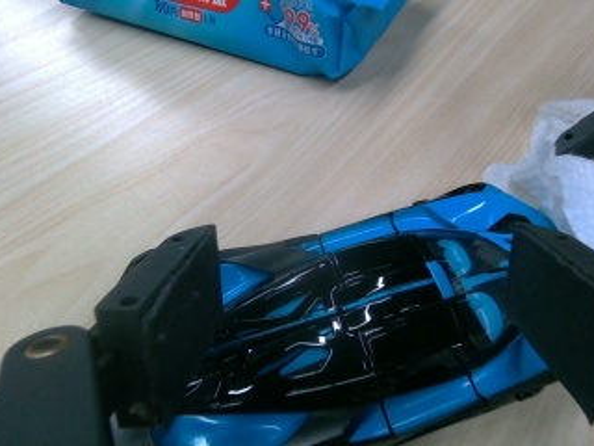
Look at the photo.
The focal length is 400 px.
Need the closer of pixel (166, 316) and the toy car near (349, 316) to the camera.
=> Pixel (166, 316)
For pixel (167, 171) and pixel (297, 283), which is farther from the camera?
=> Pixel (167, 171)
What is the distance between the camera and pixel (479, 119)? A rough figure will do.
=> Roughly 192 millimetres
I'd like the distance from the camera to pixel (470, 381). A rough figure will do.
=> Roughly 100 millimetres
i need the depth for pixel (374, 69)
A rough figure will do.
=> Roughly 215 millimetres
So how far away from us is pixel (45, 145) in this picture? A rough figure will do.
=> Roughly 190 millimetres
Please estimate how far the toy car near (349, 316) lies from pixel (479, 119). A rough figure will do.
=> Roughly 137 millimetres
